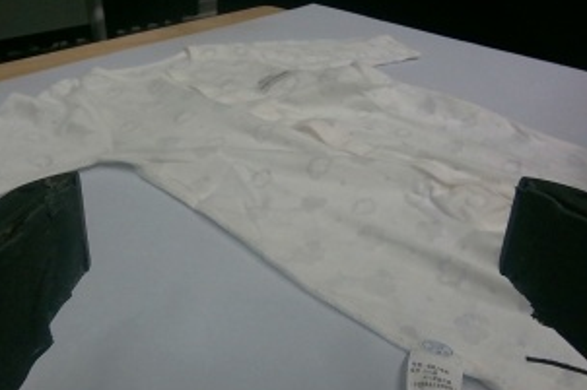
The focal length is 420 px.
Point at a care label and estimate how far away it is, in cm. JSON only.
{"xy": [436, 365], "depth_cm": 17.9}
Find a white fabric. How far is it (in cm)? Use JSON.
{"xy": [350, 169], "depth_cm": 29.7}
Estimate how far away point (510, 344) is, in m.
0.191
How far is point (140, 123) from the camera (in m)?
0.335
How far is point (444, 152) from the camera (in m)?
0.330
